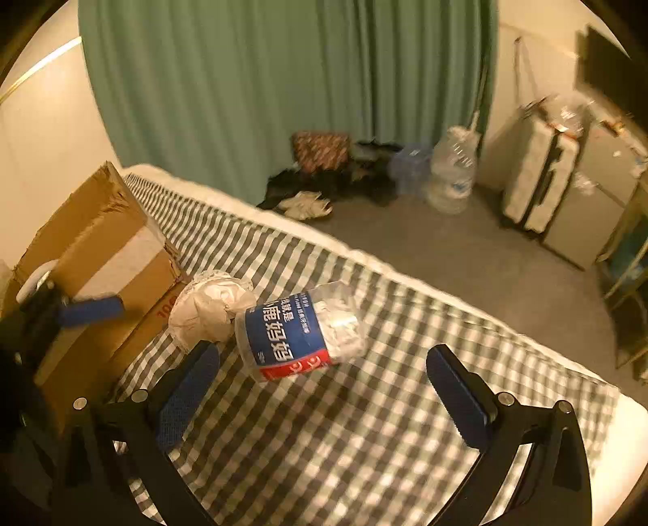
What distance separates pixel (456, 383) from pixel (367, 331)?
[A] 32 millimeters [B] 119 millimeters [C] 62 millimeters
B
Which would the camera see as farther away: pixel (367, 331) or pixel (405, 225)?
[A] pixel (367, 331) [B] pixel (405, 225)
B
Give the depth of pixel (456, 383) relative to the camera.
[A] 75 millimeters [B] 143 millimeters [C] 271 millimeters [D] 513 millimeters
A
